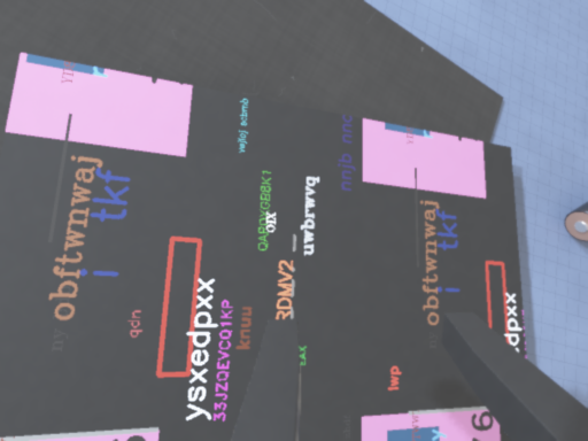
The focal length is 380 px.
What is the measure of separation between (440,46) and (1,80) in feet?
0.764

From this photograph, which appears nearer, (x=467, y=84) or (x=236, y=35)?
(x=236, y=35)

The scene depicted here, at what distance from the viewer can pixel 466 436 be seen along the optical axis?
0.598ft

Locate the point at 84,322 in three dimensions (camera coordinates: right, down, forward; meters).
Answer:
(-0.078, 0.038, 0.141)

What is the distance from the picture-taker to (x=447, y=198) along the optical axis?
0.203m

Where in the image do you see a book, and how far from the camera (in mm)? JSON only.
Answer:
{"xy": [231, 242], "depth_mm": 163}

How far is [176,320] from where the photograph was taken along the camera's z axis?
5.95 inches

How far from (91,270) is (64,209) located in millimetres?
25

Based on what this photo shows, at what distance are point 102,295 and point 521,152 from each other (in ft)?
0.825

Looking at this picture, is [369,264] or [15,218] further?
[369,264]

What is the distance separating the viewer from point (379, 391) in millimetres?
173

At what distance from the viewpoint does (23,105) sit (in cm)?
14.7

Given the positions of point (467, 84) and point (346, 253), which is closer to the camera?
point (346, 253)

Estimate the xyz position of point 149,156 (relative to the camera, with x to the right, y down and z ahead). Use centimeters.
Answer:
(-6.0, -2.7, 15.9)

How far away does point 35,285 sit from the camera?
138 mm

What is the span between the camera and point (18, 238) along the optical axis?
13.9cm

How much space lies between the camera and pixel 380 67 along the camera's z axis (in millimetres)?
218

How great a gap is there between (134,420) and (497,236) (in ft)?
0.642
